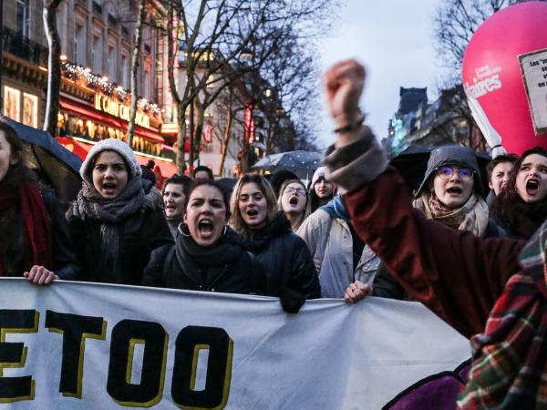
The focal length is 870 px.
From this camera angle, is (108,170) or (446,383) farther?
(108,170)

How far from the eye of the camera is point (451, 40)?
3455 centimetres

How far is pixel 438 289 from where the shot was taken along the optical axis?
76.3 inches

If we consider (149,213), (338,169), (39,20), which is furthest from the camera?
(39,20)

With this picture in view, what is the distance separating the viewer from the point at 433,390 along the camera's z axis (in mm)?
3979

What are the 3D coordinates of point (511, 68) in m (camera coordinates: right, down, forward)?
(2.85, -1.64, 10.64)

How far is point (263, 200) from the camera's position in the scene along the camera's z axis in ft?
17.7

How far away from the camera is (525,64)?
5.91 m

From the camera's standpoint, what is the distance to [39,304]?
407 cm

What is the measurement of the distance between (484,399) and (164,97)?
51893mm

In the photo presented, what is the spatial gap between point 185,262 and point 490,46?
775cm

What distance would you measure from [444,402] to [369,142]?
245cm

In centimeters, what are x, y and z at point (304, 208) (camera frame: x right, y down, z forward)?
(25, 3, 727)

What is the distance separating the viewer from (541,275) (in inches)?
67.2

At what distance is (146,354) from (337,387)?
910mm

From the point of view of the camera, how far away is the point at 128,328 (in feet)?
13.5

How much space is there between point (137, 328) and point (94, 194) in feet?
3.65

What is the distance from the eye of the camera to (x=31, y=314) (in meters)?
4.06

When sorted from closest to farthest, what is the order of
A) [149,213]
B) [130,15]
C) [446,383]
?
1. [446,383]
2. [149,213]
3. [130,15]

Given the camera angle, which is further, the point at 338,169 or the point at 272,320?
the point at 272,320

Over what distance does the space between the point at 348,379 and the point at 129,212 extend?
1.54m

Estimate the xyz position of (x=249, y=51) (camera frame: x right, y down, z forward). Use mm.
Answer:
(-782, -4922, 27836)

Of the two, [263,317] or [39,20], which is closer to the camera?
[263,317]
